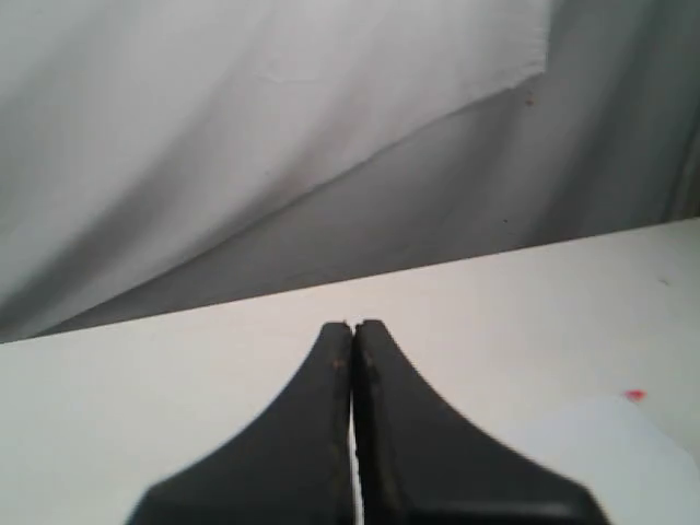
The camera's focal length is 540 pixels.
From the camera's viewpoint, the farther of pixel (238, 295) and pixel (120, 73) is pixel (238, 295).
A string stretched from pixel (120, 73) to pixel (420, 343) would measure 22.8 inches.
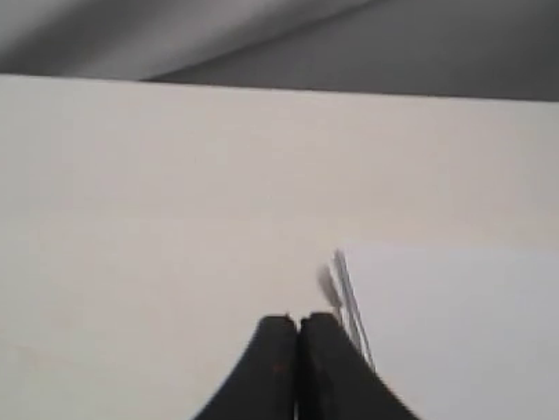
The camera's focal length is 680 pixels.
From the camera's viewpoint, the farther of pixel (7, 176) and pixel (399, 308) is pixel (7, 176).
A string stretched from pixel (7, 176) to pixel (530, 142) would measure 18.8 inches.
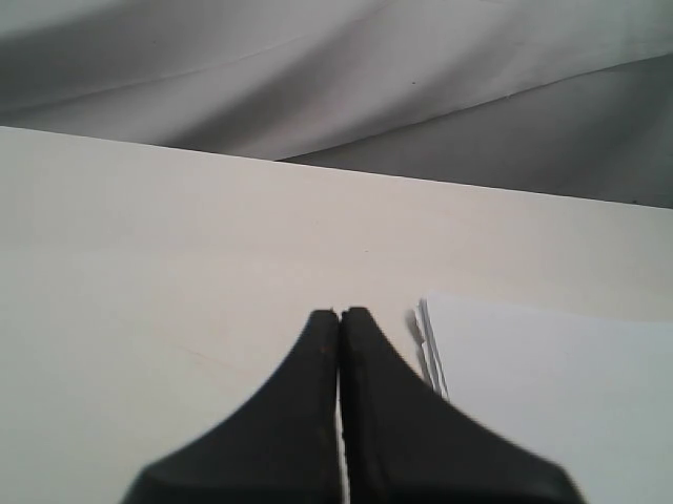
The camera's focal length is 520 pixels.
From the camera's viewpoint, the farther of pixel (570, 152) and pixel (183, 295) is pixel (570, 152).
A string stretched from pixel (654, 435) to pixel (454, 76) would measure 29.6 inches.
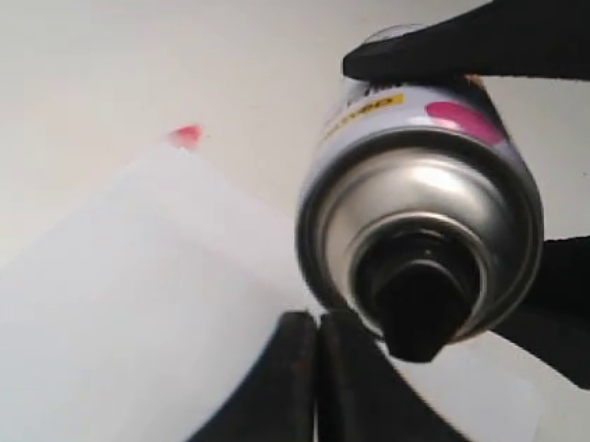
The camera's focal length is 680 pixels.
From the camera's viewpoint, the farther of pixel (48, 32) and pixel (558, 186) is pixel (558, 186).
A string stretched from pixel (558, 186) to pixel (442, 148) would measure 16.3 inches.
